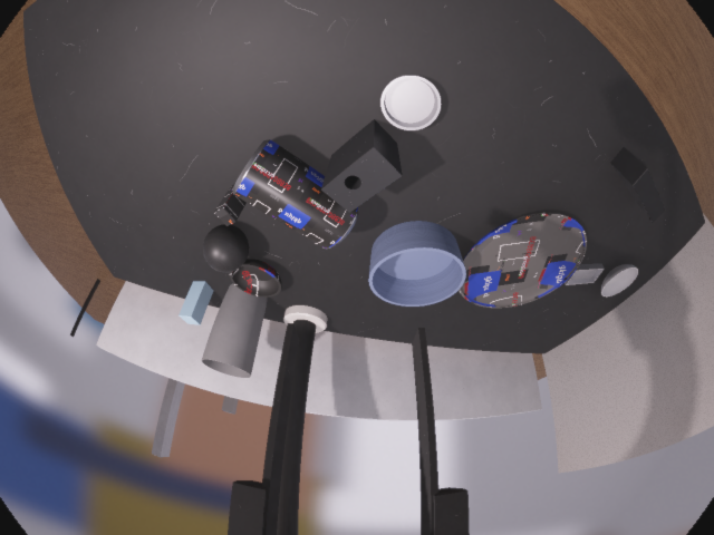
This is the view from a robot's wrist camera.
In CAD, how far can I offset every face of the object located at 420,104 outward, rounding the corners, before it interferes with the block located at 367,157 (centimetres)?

1 centimetre

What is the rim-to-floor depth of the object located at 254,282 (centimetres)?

2 centimetres

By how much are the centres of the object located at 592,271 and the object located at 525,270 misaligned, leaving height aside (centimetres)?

17 centimetres

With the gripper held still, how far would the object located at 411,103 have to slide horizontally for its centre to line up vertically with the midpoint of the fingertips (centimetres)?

7 centimetres

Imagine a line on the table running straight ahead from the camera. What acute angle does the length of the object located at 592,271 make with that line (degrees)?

80 degrees

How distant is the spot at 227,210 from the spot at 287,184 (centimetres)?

8 centimetres

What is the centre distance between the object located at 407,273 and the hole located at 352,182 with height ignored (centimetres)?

18 centimetres

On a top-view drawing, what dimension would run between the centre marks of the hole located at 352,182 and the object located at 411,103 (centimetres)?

7 centimetres

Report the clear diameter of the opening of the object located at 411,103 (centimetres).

5 centimetres

